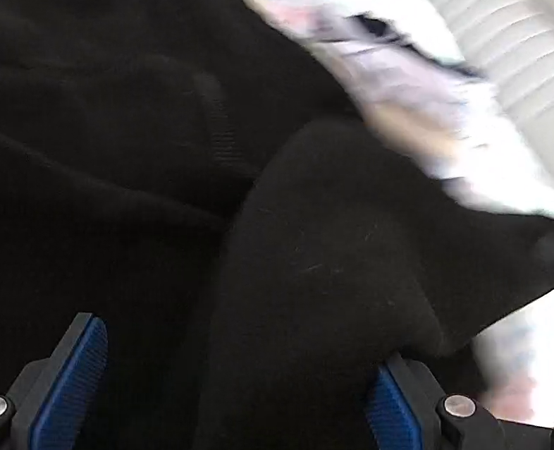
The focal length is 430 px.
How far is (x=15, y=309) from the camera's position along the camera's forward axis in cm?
12.3

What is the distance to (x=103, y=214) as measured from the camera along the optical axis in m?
0.153

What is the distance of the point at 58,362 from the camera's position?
83 mm

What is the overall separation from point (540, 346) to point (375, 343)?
1.396ft

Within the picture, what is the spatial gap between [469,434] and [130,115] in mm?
224

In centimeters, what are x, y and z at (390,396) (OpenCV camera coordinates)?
(2.5, 3.6, 8.5)

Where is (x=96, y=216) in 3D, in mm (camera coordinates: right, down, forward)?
(-67, -3, 152)

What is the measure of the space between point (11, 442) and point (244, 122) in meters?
0.259

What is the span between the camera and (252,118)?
0.301 m

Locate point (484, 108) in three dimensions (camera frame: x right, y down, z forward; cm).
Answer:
(25.9, -13.8, 47.8)

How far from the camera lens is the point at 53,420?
0.070m

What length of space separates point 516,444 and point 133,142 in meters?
0.210

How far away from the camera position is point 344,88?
1.192 ft

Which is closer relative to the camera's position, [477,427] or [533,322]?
[477,427]

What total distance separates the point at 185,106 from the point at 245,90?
0.072 m

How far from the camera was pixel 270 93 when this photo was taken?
33.1 cm

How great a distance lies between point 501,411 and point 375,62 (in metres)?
0.367

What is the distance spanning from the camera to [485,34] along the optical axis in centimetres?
83.6

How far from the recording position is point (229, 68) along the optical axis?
330mm
